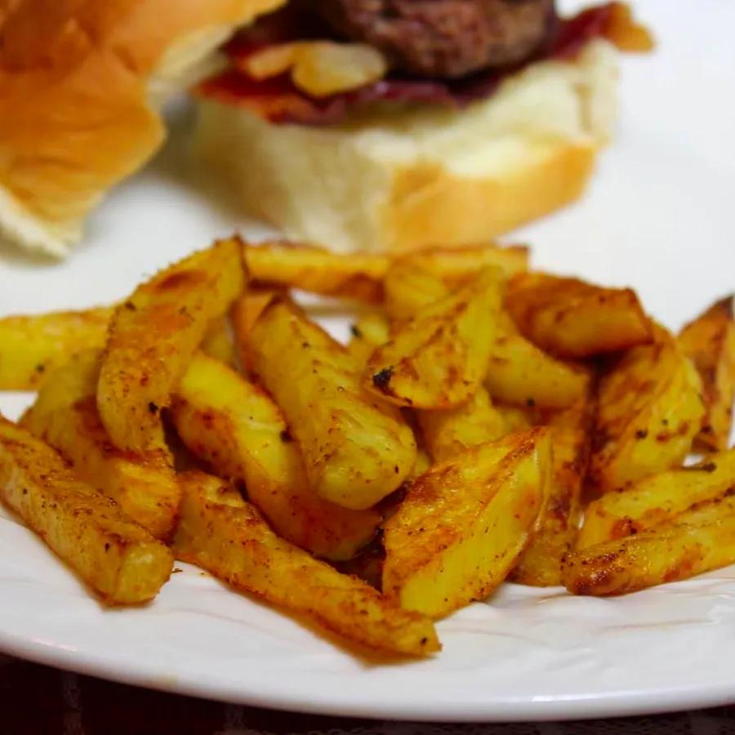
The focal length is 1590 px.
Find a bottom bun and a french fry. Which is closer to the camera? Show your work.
Bottom bun: pixel (422, 161), depth ≈ 36.8 cm
French fry: pixel (287, 571), depth ≈ 23.2 cm
Compare the depths: 23.2 < 36.8
Closer: french fry
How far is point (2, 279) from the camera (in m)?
0.339
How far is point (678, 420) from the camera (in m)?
0.264
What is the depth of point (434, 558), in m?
0.229
